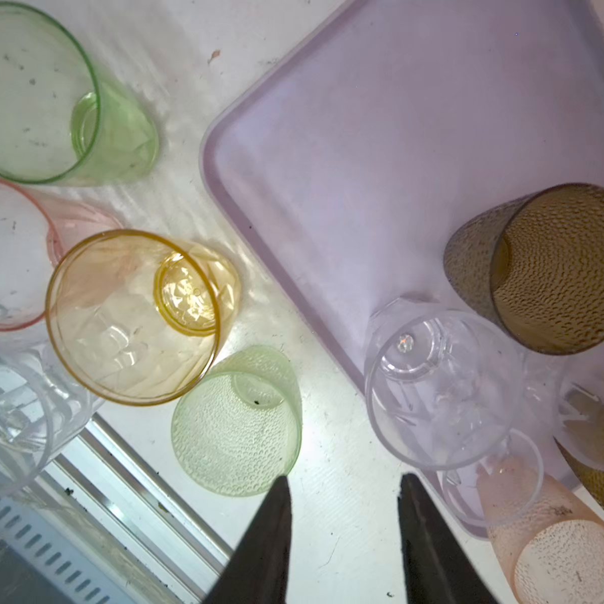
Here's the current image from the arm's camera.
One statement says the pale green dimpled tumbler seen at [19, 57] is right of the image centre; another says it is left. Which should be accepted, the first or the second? the second
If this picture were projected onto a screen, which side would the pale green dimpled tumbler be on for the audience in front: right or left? left
